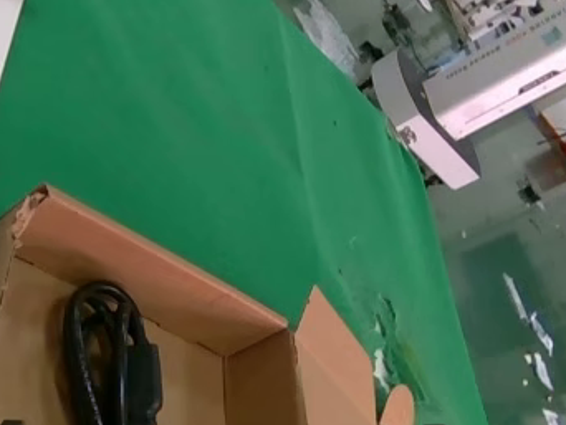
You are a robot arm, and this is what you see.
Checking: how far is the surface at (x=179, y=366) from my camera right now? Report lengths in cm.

37.1 cm

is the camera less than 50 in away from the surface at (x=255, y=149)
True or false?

True

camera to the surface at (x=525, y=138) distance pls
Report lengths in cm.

605.3 cm

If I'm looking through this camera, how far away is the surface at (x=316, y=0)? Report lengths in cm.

348.3 cm

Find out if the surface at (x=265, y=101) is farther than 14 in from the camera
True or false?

True

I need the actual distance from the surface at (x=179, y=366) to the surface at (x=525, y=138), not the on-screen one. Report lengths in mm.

6132 mm

